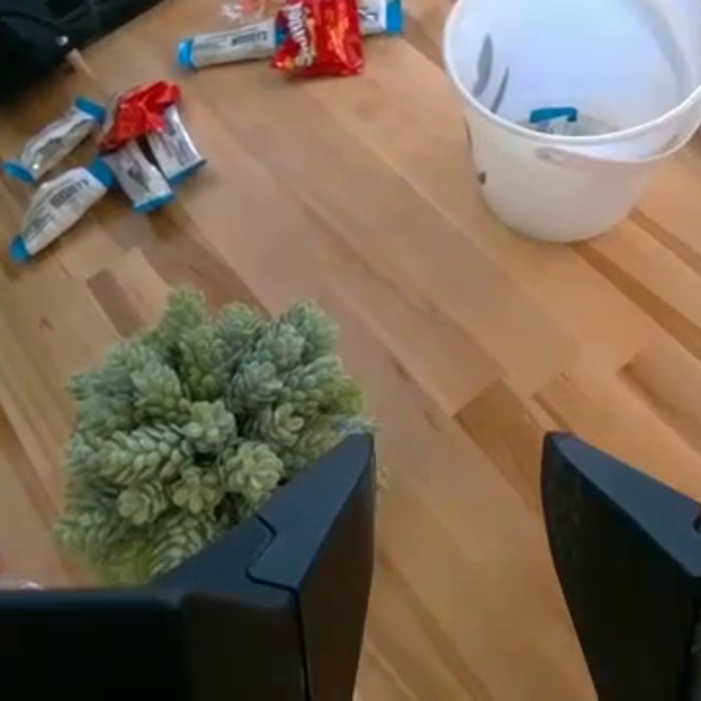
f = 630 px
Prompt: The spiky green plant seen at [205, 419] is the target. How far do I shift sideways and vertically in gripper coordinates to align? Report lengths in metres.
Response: left by 0.091m and down by 0.057m

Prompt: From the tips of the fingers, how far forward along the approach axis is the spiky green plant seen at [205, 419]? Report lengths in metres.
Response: around 0.127m

